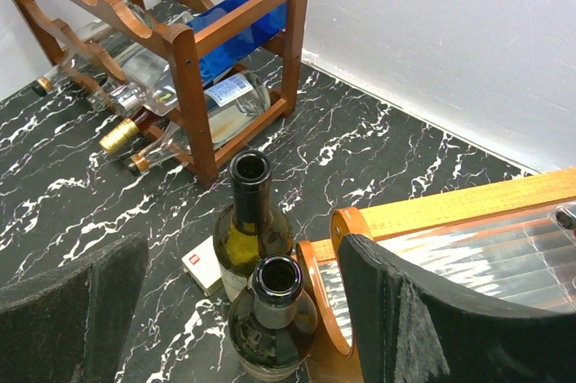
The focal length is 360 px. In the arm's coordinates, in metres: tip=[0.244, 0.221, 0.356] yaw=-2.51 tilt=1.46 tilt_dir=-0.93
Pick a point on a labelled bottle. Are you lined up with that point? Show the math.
Labelled bottle: at (251, 236)
Where the gripper would land if it went straight down: (250, 290)
Offset right in the picture ≈ -0.002 m
Offset up in the picture ≈ 0.066 m
Picture right, in the arm's axes = (cos(yaw), sin(yaw)) = (cos(-2.51), sin(-2.51)) = (-0.807, -0.590)
Picture up, in the arm's axes = (-sin(yaw), cos(yaw)) = (0.590, -0.807)
Move = offset right × picture right + offset up × picture up = -0.002 × (-0.807, -0.590) + 0.066 × (0.590, -0.807) = (0.041, -0.052) m
New position = tip + move = (0.244, 0.221) + (0.041, -0.052) = (0.285, 0.169) m
Length of the move = √(0.041² + (-0.052)²) = 0.066 m
Lined up (within 0.02 m)? 0.066 ≥ 0.02, so no
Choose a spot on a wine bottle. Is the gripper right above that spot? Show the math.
Wine bottle: at (273, 317)
Where the gripper would land if it went straight down: (250, 290)
Offset right in the picture ≈ 0.013 m
Offset up in the picture ≈ -0.008 m
Picture right, in the arm's axes = (cos(yaw), sin(yaw)) = (cos(-2.51), sin(-2.51)) = (-0.807, -0.590)
Picture up, in the arm's axes = (-sin(yaw), cos(yaw)) = (0.590, -0.807)
Move = offset right × picture right + offset up × picture up = 0.013 × (-0.807, -0.590) + (-0.008) × (0.590, -0.807) = (-0.015, -0.001) m
New position = tip + move = (0.244, 0.221) + (-0.015, -0.001) = (0.229, 0.220) m
Length of the move = √((-0.015)² + (-0.001)²) = 0.015 m
Lined up (within 0.02 m)? 0.015 < 0.02, so yes
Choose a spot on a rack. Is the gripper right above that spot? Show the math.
Rack: at (179, 45)
Where the gripper would land if it went straight down: (250, 290)
Offset right in the picture ≈ -0.075 m
Offset up in the picture ≈ 0.255 m
Picture right, in the arm's axes = (cos(yaw), sin(yaw)) = (cos(-2.51), sin(-2.51)) = (-0.807, -0.590)
Picture up, in the arm's axes = (-sin(yaw), cos(yaw)) = (0.590, -0.807)
Move = offset right × picture right + offset up × picture up = -0.075 × (-0.807, -0.590) + 0.255 × (0.590, -0.807) = (0.211, -0.162) m
New position = tip + move = (0.244, 0.221) + (0.211, -0.162) = (0.455, 0.059) m
Length of the move = √(0.211² + (-0.162)²) = 0.266 m
Lined up (within 0.02 m)? 0.266 ≥ 0.02, so no
